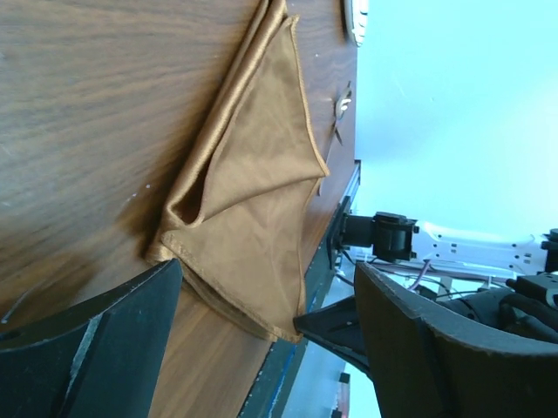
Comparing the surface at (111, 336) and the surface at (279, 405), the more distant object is the surface at (279, 405).
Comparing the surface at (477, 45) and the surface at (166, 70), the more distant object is the surface at (477, 45).
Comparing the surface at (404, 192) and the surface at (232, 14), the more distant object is the surface at (404, 192).
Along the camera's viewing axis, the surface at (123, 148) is 6.0 inches out.
